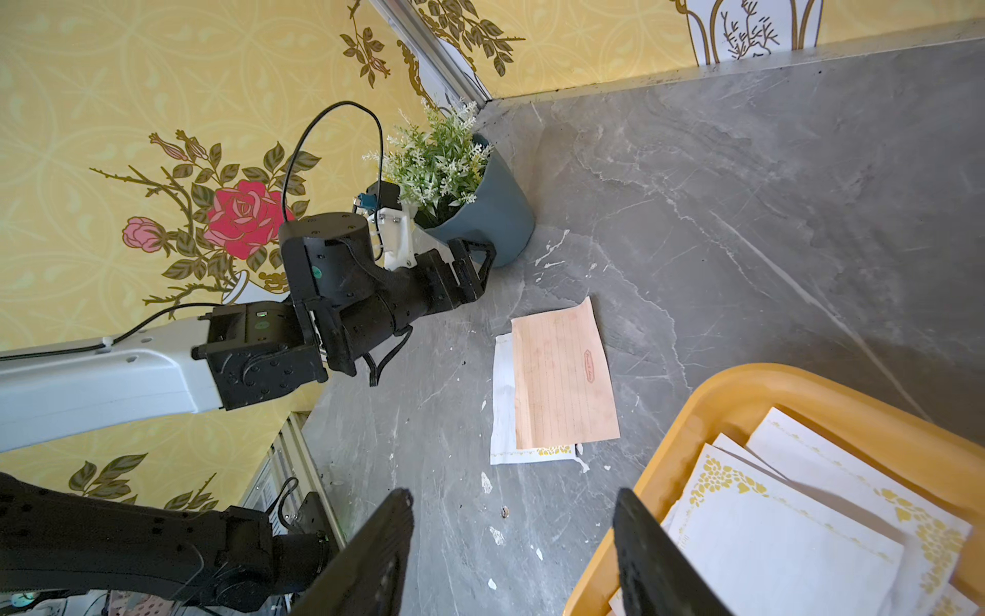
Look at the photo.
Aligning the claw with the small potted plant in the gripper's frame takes 5 centimetres left and 3 centimetres up.
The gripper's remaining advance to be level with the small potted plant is 33 centimetres.
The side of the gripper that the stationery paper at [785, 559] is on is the right.
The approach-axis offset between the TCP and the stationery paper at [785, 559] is 7 centimetres.
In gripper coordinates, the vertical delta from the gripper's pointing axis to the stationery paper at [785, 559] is 14 centimetres down.
